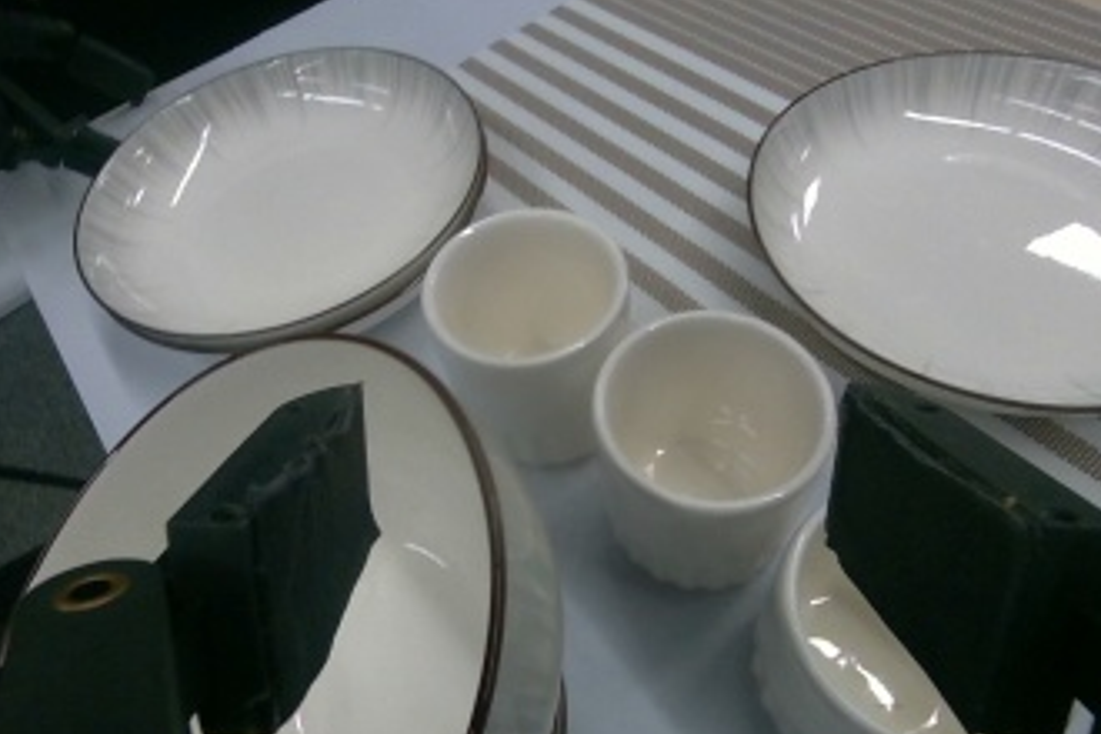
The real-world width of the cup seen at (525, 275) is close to 5.4 cm.
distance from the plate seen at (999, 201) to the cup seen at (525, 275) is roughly 20.5 cm
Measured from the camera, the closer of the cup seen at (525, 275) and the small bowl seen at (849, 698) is the small bowl.
